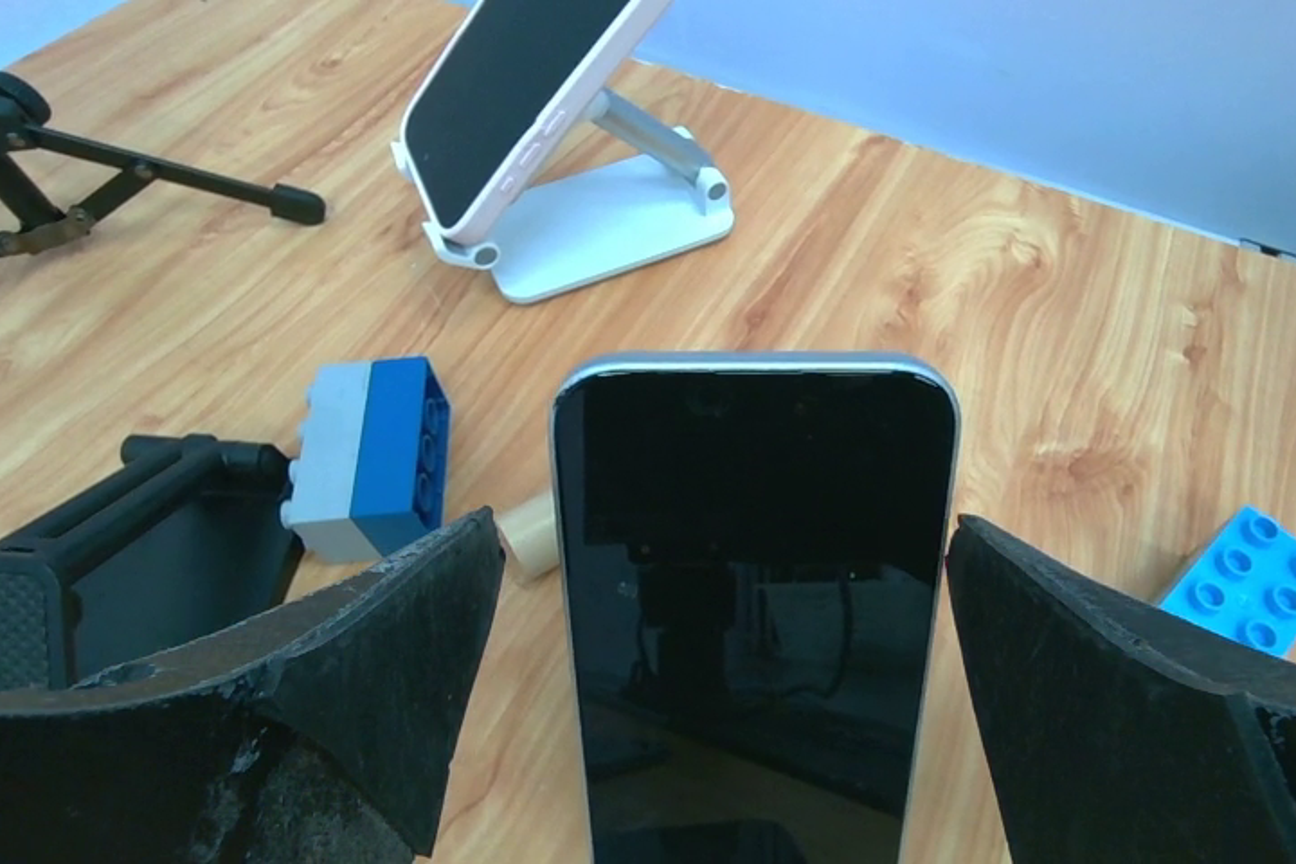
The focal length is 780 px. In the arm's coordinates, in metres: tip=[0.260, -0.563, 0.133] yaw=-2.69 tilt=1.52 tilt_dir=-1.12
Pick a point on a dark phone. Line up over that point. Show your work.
Dark phone: pixel (753, 477)
Going straight down, the gripper lands at: (724, 531)
Gap right in the picture ≈ 0.005 m
Gap up in the picture ≈ 0.002 m
Picture right, in the arm's axes = (cos(yaw), sin(yaw)) = (cos(-2.69), sin(-2.69)) = (-0.900, -0.436)
Picture up, in the arm's axes = (-sin(yaw), cos(yaw)) = (0.436, -0.900)
Move = gap right × picture right + gap up × picture up = 0.005 × (-0.900, -0.436) + 0.002 × (0.436, -0.900) = (-0.004, -0.004) m
Goal = tip + move = (0.260, -0.563) + (-0.004, -0.004) = (0.256, -0.567) m
Distance to move = √((-0.004)² + (-0.004)²) = 0.006 m
Lined up already (within 0.02 m)? 0.006 < 0.02, so yes
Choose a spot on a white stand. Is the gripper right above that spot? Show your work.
White stand: pixel (598, 224)
Going straight down, the gripper lands at: (724, 531)
Gap right in the picture ≈ -0.059 m
Gap up in the picture ≈ 0.211 m
Picture right, in the arm's axes = (cos(yaw), sin(yaw)) = (cos(-2.69), sin(-2.69)) = (-0.900, -0.436)
Picture up, in the arm's axes = (-sin(yaw), cos(yaw)) = (0.436, -0.900)
Move = gap right × picture right + gap up × picture up = -0.059 × (-0.900, -0.436) + 0.211 × (0.436, -0.900) = (0.145, -0.164) m
Goal = tip + move = (0.260, -0.563) + (0.145, -0.164) = (0.405, -0.727) m
Distance to move = √(0.145² + (-0.164)²) = 0.219 m
Lined up (within 0.02 m)? 0.219 ≥ 0.02, so no
